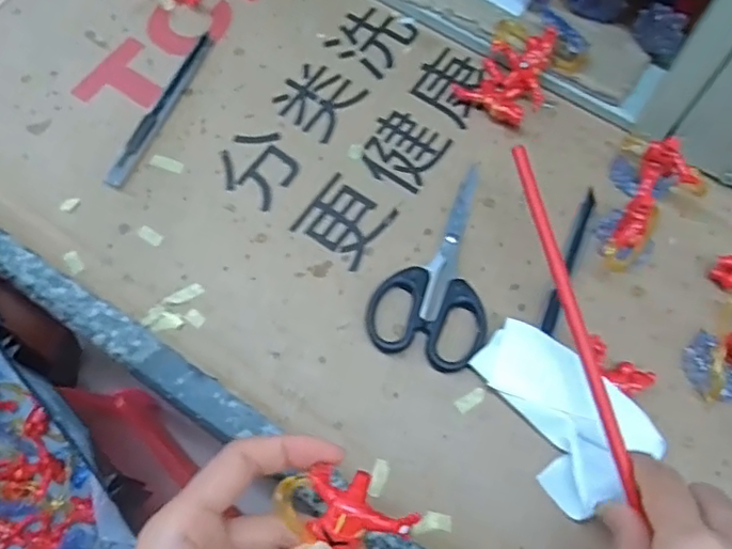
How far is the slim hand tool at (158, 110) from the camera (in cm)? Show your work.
Opposite edges: (209, 35), (110, 187)
Physical size across the line of sight ≈ 11.6 cm
Size in the image = √((209 − 110)² + (187 − 35)²) = 181 px
Focal length ≈ 630 px
Distance from the camera = focal length × physical size / size in the image = 630 × 11.6 / 181 = 40.4 cm
